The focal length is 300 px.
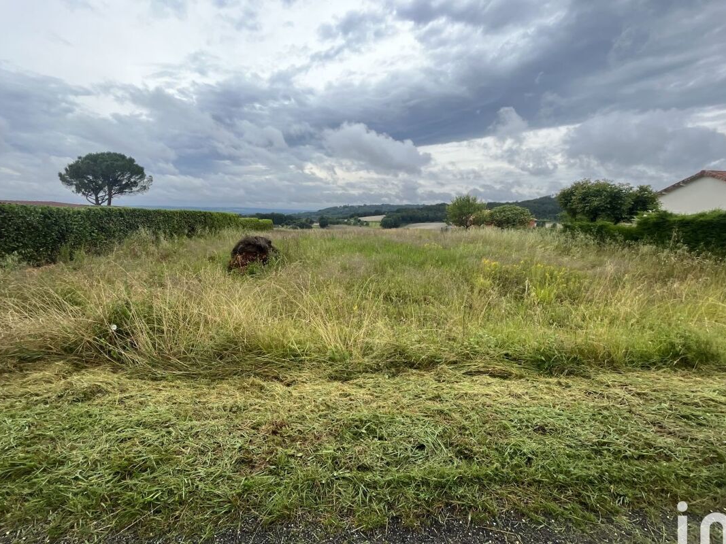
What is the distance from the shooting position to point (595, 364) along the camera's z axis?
302 cm

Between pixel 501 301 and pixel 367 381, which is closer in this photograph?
pixel 367 381

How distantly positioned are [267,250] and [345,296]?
407 cm

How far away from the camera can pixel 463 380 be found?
264 centimetres

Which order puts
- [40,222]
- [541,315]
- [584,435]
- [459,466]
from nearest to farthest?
[459,466] → [584,435] → [541,315] → [40,222]

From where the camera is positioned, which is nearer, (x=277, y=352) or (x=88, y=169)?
(x=277, y=352)

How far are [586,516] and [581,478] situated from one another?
0.75 feet

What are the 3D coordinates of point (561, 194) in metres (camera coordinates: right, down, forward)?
(17.62, -6.95, 28.65)

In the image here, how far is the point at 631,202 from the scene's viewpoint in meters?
24.7

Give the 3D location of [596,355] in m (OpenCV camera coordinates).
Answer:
(2.23, 0.81, 3.11)

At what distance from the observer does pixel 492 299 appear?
4621mm

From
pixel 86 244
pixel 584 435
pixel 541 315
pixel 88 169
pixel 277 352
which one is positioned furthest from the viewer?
pixel 88 169

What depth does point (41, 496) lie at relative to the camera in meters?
1.38

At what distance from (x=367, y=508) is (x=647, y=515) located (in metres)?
1.31

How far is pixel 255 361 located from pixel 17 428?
158 cm

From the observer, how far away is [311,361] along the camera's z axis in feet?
9.49

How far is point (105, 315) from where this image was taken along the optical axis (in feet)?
10.3

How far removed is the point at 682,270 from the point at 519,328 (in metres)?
5.77

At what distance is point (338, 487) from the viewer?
60.3 inches

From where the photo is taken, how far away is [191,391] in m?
2.35

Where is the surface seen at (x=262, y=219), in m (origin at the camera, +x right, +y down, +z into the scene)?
(-10.46, -5.42, 30.81)

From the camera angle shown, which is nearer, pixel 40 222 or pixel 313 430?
pixel 313 430

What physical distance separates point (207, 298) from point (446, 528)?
334cm
